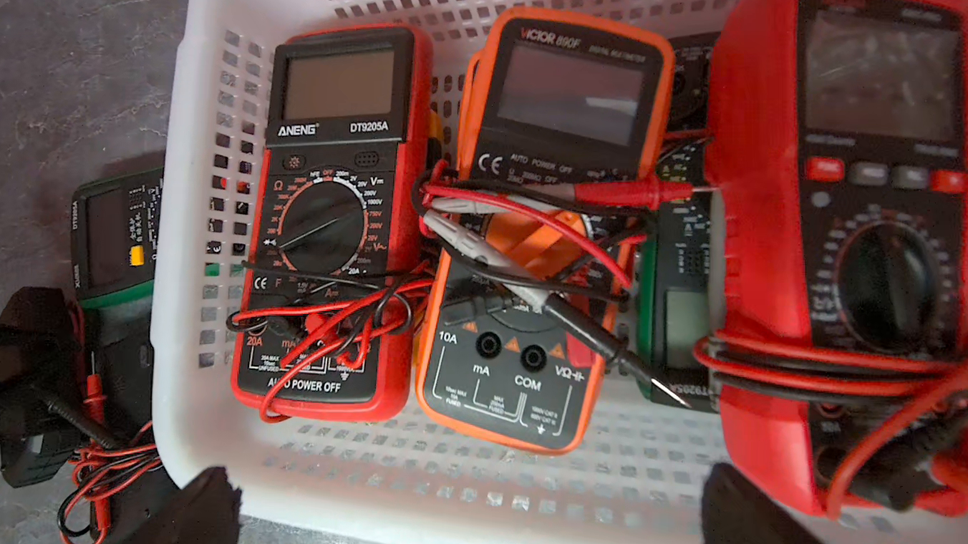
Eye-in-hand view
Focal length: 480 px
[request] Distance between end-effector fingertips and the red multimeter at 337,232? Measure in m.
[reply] 0.157
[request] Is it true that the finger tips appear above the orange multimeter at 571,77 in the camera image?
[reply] no
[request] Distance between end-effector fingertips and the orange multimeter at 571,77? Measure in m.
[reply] 0.159
